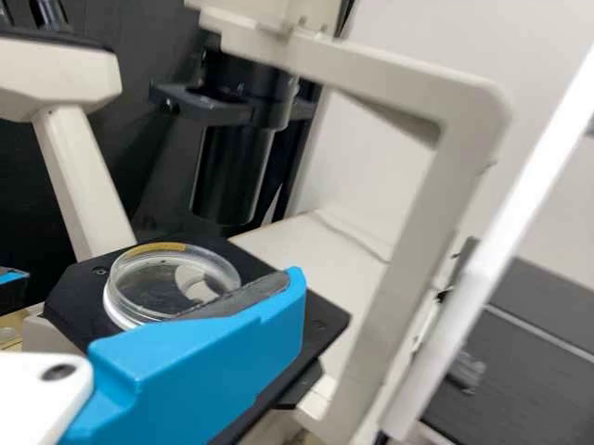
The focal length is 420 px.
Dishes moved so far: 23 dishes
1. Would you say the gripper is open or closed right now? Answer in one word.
Open
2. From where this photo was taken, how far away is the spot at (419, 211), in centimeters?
21.3 centimeters
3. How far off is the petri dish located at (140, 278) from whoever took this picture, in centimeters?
28.9 centimeters
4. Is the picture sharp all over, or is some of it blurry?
Somewhat blurry, especially on the right
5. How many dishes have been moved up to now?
23 dishes
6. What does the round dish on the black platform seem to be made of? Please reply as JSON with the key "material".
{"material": "clear plastic or glass"}
